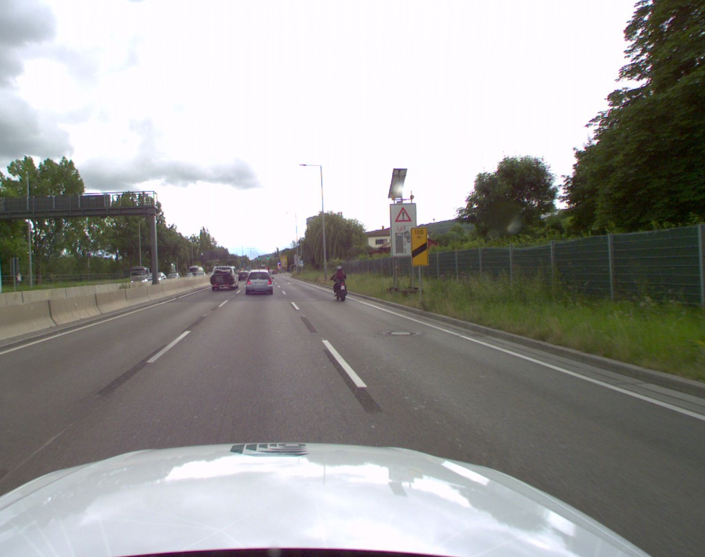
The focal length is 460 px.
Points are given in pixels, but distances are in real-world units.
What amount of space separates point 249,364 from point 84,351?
3563mm

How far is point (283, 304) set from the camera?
20215mm

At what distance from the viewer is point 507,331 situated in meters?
10.8

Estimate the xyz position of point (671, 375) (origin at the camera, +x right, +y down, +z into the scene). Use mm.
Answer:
(3895, 1201, 6812)

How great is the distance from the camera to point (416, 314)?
1606 cm

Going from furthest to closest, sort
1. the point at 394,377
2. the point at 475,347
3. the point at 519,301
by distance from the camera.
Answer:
the point at 519,301 → the point at 475,347 → the point at 394,377

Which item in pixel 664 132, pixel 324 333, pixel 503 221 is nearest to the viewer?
pixel 324 333

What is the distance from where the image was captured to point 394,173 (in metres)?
22.8

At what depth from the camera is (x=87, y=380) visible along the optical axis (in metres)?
6.00

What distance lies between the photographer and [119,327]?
38.8ft

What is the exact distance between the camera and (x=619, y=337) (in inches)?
333

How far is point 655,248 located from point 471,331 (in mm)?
4559

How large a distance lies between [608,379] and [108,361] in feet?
24.6

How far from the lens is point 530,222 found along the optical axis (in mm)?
32283

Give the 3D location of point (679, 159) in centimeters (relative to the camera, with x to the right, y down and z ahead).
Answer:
(1028, -386, 1743)

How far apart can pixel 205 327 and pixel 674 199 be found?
15.6m

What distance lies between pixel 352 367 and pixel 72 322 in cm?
939

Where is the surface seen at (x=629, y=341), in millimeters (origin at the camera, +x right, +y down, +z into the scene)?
(4204, 973, 8343)

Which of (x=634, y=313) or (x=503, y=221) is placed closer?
(x=634, y=313)

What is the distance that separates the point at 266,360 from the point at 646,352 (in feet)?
18.6

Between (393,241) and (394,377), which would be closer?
(394,377)

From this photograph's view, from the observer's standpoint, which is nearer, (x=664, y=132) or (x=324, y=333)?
(x=324, y=333)

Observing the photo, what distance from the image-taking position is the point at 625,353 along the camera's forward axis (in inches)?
310
